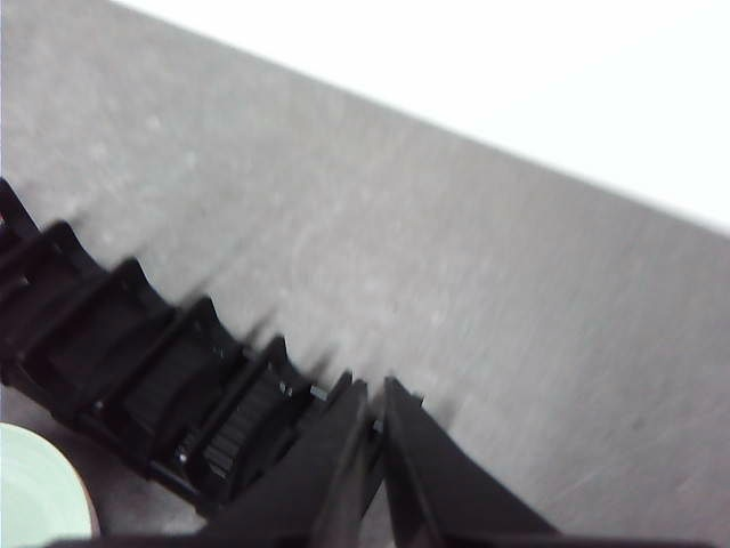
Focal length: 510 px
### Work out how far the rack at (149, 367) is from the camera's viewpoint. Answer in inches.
13.9 in.

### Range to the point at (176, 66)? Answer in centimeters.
71.5 cm.

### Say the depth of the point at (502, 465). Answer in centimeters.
39.8 cm.

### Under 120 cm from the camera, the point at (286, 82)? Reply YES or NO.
YES.

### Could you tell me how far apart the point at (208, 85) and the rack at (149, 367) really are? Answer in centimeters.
47.1 cm.

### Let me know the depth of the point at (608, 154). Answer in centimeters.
59.9 cm.

